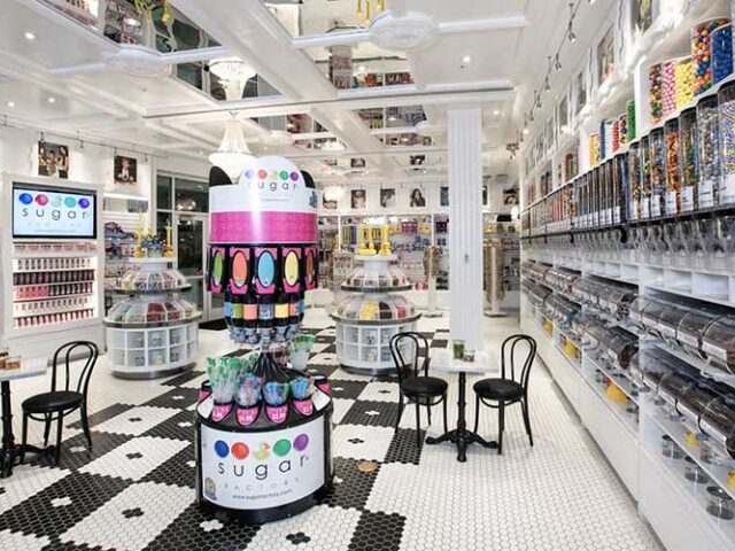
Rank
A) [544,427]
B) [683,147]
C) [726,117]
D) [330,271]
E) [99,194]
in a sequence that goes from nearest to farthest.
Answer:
1. [726,117]
2. [683,147]
3. [544,427]
4. [99,194]
5. [330,271]

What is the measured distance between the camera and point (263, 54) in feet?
16.5

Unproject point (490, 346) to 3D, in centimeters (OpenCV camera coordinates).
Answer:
(205, 117, 839)

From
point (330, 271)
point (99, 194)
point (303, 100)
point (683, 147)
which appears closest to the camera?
point (683, 147)

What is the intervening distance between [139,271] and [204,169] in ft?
16.4

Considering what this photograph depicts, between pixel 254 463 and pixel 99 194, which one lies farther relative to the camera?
pixel 99 194

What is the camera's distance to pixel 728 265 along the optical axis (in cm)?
214

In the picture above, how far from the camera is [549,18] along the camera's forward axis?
170 inches

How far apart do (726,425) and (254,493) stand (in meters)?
2.50

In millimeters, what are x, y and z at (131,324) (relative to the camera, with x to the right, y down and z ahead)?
(-2971, 614, 6370)

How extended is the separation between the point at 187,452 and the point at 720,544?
364 centimetres

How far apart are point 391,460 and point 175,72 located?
183 inches

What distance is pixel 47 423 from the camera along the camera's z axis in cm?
410

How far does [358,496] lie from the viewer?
3447mm

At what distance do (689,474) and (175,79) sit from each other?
5.83m

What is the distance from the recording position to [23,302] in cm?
711

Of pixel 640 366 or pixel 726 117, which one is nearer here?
pixel 726 117

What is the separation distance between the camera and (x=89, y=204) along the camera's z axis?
7724mm

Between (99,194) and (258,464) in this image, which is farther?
(99,194)

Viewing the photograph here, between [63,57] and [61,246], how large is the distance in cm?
338

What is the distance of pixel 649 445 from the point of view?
3.01 m

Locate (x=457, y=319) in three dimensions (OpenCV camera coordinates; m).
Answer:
(1.19, 0.59, 6.70)

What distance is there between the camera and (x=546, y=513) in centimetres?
320
